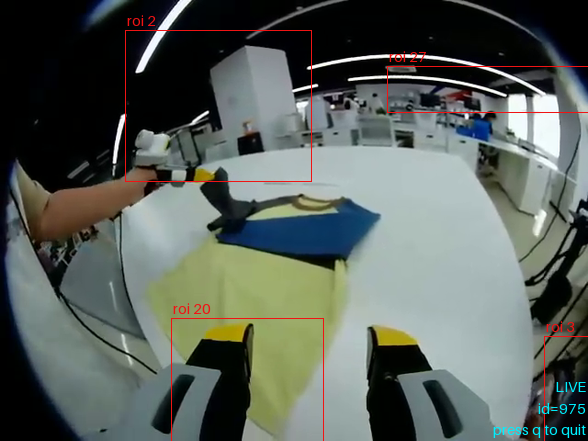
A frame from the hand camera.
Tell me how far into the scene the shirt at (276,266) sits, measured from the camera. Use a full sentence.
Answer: Along the camera's viewing axis, the shirt at (276,266) is 28.9 cm out.
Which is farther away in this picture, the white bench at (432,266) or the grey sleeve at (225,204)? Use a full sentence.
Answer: Of the white bench at (432,266) and the grey sleeve at (225,204), the one with the larger depth is the grey sleeve.
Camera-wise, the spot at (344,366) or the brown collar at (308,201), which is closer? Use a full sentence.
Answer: Weighing the spot at (344,366) against the brown collar at (308,201) for camera distance, the nearer is the spot at (344,366).
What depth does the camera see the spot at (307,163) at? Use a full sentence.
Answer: The camera depth at the spot at (307,163) is 79.1 cm.
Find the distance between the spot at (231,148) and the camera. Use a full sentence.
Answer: The spot at (231,148) has a depth from the camera of 276.6 cm.
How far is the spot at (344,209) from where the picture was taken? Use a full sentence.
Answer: The spot at (344,209) appears at a camera distance of 39.8 cm.
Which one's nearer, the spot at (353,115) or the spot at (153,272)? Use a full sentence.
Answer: Weighing the spot at (353,115) against the spot at (153,272) for camera distance, the nearer is the spot at (153,272).
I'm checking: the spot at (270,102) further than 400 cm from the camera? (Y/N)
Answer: N
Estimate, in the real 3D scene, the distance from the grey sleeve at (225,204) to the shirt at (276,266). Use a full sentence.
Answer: The shirt at (276,266) lies at a distance from the grey sleeve at (225,204) of about 20.3 cm.
